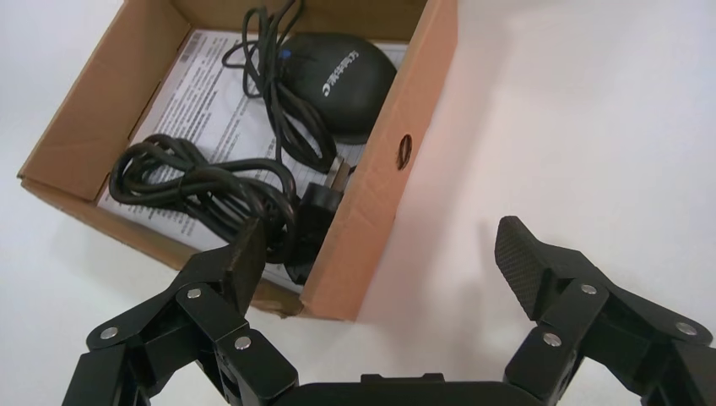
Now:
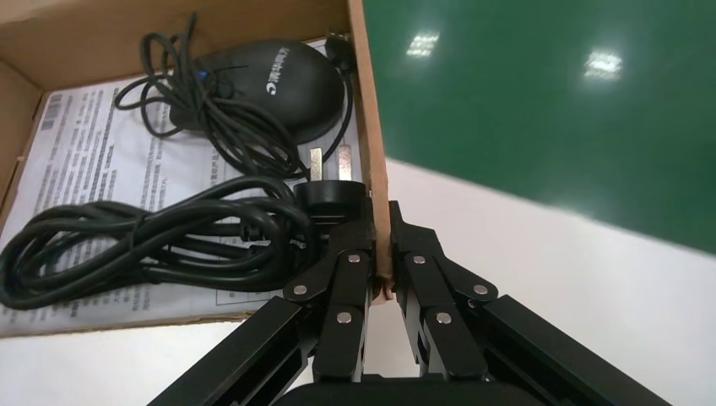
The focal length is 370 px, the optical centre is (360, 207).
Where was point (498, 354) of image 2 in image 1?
on the gripper
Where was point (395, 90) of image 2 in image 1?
out of view
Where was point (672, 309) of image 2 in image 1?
out of view
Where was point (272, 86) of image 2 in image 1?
moved
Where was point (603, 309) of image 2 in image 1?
out of view
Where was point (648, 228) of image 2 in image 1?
out of view
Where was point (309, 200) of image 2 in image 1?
moved
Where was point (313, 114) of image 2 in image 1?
moved
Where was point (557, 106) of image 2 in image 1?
out of view
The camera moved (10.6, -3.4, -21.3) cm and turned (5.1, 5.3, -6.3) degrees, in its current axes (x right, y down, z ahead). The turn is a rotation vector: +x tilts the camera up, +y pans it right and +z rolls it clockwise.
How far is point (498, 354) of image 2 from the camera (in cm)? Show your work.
Match in image 1: it moves with the camera, so can't triangulate
Estimated depth ≈ 9.4 cm
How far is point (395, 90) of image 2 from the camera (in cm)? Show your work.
Match in image 1: out of view, so can't triangulate
Estimated depth ≈ 45.5 cm
